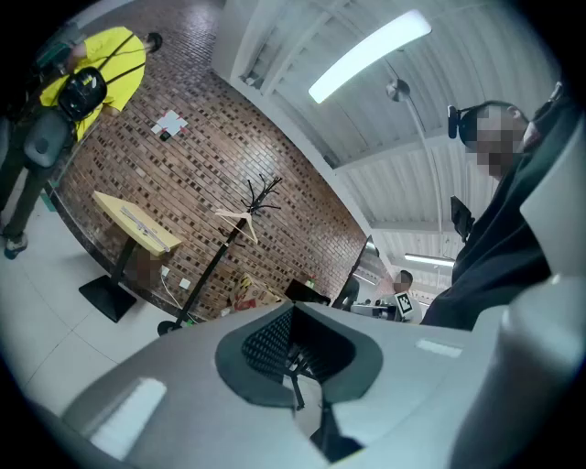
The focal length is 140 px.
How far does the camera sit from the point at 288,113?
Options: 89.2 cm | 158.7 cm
158.7 cm
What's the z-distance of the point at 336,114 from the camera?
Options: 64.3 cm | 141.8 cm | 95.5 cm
141.8 cm
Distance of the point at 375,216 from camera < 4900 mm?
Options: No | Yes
Yes
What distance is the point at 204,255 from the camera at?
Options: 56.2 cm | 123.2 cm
123.2 cm
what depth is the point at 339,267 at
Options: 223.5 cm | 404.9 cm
223.5 cm
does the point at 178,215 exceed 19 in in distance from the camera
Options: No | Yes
Yes
